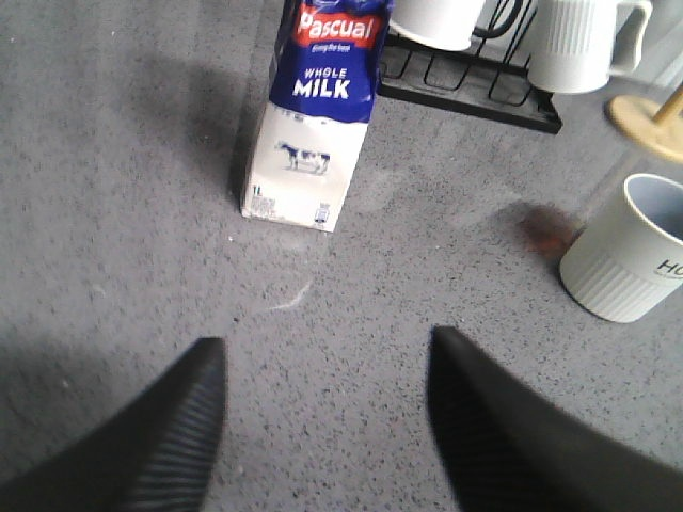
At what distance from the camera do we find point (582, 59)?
1.748 feet

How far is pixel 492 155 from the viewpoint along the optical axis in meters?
0.558

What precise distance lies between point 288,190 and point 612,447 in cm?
32.4

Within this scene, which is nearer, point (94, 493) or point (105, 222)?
point (94, 493)

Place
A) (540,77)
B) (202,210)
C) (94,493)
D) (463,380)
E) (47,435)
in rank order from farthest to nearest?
(540,77)
(202,210)
(47,435)
(463,380)
(94,493)

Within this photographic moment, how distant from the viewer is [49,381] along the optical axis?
0.283 metres

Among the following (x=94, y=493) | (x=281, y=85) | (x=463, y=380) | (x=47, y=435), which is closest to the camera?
(x=94, y=493)

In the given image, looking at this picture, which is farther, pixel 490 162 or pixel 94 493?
pixel 490 162

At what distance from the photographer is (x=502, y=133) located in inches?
23.41

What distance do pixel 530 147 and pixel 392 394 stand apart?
37.1 centimetres

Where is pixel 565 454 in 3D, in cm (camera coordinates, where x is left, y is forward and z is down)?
(-2.8, 6.7, 2.8)

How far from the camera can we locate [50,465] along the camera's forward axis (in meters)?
0.067

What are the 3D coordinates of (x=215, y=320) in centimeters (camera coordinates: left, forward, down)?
(8.1, 33.4, 5.6)

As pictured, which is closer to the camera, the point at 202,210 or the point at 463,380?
the point at 463,380

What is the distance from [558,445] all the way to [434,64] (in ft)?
2.033

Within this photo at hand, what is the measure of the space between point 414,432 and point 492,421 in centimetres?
26.1

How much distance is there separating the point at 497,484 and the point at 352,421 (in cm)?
25.1

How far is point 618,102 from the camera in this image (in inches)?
28.05

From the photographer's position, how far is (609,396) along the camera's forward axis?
0.376 metres

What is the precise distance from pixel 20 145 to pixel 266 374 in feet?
0.840

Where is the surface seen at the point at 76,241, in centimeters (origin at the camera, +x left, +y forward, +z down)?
(17.5, 34.8, 0.6)

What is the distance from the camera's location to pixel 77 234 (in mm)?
352

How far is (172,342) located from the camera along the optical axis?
0.316 m
